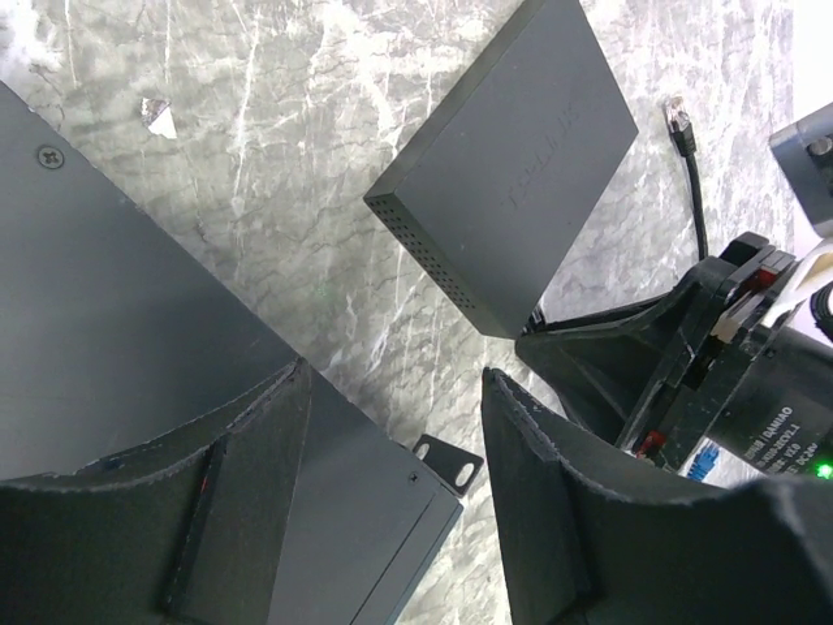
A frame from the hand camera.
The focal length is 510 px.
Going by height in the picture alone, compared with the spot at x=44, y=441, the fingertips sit higher.
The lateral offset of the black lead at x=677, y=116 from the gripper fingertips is 199 mm right.
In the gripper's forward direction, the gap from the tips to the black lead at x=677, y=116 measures 277 mm.
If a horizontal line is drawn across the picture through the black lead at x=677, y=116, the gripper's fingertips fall below it.
